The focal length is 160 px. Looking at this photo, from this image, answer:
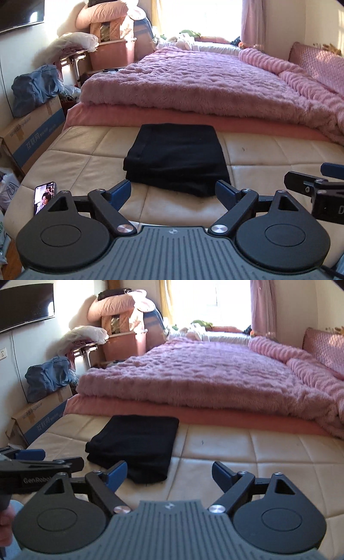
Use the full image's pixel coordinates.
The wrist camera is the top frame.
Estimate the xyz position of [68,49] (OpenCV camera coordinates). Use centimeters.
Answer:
(-97.3, -87.8, 107.2)

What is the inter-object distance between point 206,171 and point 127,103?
41.5 centimetres

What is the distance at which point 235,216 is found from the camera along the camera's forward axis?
0.07m

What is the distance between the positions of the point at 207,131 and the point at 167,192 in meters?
0.23

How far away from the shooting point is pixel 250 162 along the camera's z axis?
414 mm

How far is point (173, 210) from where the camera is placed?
0.31 metres

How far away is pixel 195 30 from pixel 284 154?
2.56m

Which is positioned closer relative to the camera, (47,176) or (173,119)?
(47,176)

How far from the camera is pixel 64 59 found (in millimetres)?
1256

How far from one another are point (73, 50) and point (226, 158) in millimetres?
1591

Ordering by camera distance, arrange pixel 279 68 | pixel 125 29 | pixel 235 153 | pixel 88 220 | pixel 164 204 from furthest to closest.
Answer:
pixel 125 29
pixel 279 68
pixel 235 153
pixel 164 204
pixel 88 220

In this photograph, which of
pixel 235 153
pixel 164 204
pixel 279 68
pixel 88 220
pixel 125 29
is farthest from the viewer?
pixel 125 29

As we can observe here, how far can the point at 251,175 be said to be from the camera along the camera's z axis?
0.38 metres

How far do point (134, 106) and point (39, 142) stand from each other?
96.4 centimetres

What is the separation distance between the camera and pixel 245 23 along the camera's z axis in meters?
1.71

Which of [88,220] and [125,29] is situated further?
[125,29]

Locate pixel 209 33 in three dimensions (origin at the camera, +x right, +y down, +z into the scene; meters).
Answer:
(0.595, -1.830, 2.195)

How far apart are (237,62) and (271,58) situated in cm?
40.4

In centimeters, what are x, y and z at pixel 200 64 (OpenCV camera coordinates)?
(22.3, -64.4, 120.1)

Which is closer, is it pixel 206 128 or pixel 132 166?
pixel 132 166

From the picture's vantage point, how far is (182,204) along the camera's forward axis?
32.4 centimetres

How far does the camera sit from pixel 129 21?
1.51 metres

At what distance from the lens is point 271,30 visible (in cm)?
167.8
